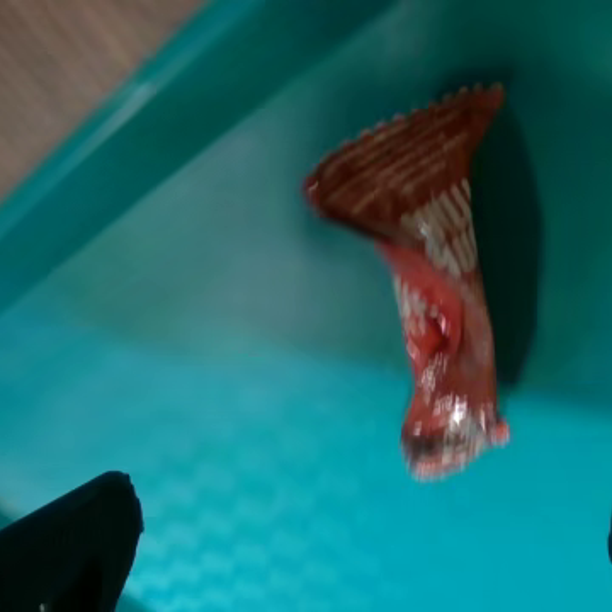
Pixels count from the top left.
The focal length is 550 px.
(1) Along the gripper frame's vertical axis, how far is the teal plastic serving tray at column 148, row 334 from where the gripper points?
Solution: Up: 0.2 centimeters
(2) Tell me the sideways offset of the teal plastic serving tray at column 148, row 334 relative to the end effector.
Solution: Left: 5.9 centimeters
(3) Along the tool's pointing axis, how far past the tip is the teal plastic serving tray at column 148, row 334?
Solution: 5.7 centimeters
